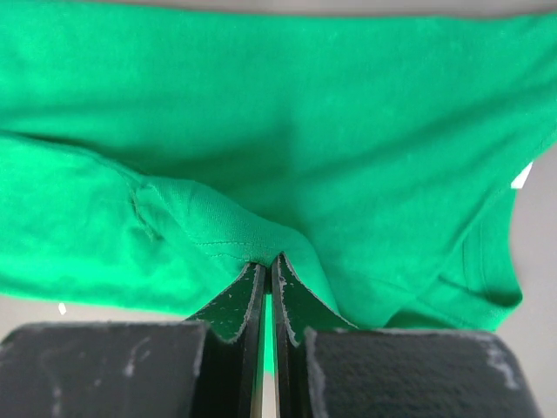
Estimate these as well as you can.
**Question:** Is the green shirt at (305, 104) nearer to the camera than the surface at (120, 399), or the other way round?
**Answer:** the surface at (120, 399)

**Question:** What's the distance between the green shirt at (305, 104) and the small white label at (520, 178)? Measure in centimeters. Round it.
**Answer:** ~12 cm

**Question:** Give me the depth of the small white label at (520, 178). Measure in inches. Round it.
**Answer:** ~7 in

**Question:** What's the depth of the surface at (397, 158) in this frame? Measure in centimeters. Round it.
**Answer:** ~18 cm

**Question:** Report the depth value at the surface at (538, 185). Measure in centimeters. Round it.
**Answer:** ~18 cm

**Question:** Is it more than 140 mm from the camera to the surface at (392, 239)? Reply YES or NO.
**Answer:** YES

